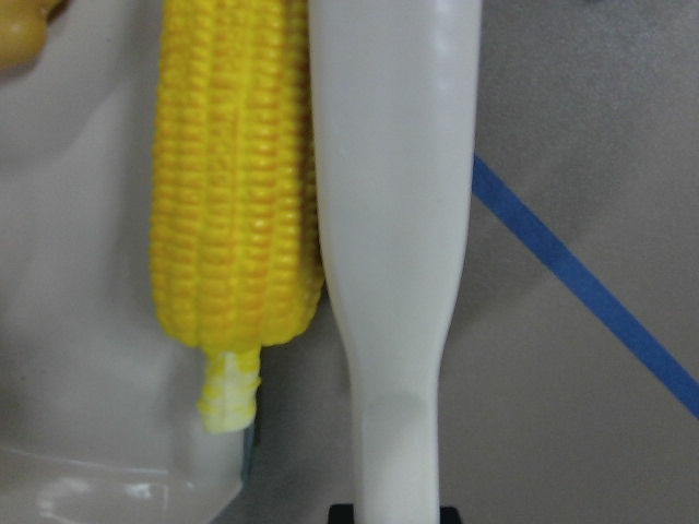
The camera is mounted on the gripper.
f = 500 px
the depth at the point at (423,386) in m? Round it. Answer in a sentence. The point at (423,386) sits about 0.12 m away.
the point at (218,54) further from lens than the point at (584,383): No.
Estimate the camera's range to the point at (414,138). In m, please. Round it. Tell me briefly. 0.11 m, roughly.
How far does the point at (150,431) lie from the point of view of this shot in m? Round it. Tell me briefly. Estimated at 0.19 m.
